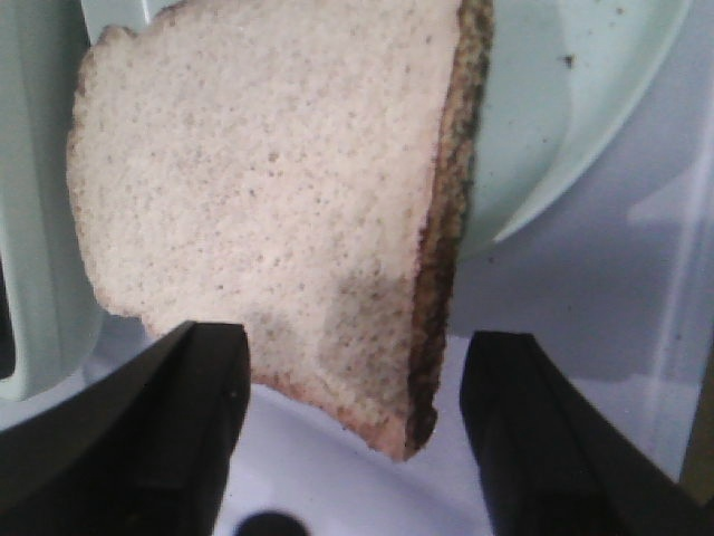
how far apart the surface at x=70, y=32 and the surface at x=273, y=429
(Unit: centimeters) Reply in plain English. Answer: The distance from the surface at x=70, y=32 to the surface at x=273, y=429 is 16.5 cm.
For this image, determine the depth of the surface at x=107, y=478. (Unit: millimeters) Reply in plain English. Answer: The camera is separated from the surface at x=107, y=478 by 72 mm.
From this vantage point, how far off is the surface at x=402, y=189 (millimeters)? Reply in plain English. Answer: Along the camera's viewing axis, the surface at x=402, y=189 is 126 mm out.
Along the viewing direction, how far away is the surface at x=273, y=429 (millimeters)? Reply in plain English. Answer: The estimated depth of the surface at x=273, y=429 from the camera is 219 mm.
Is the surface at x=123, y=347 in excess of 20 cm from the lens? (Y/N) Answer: Y
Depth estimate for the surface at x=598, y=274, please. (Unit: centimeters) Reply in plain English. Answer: The estimated depth of the surface at x=598, y=274 from the camera is 13.4 cm.
